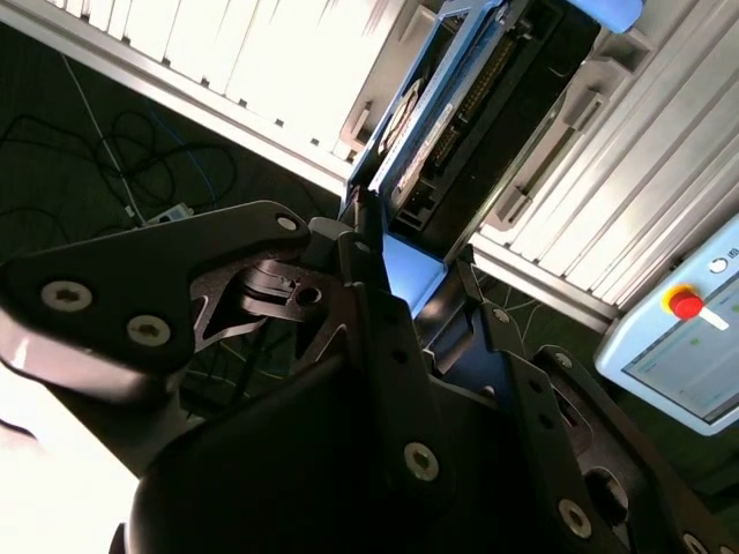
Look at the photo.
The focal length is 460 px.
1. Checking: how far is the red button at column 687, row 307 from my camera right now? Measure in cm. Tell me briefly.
Close to 47 cm.
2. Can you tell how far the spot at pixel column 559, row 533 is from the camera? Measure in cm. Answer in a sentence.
I'd estimate 7 cm.
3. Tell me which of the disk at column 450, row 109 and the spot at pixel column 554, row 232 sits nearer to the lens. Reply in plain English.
The disk at column 450, row 109, by the look of it.
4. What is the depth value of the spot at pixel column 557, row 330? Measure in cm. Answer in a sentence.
The spot at pixel column 557, row 330 sits about 158 cm away.
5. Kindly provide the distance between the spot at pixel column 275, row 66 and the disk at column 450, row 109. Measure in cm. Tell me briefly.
Approximately 36 cm.
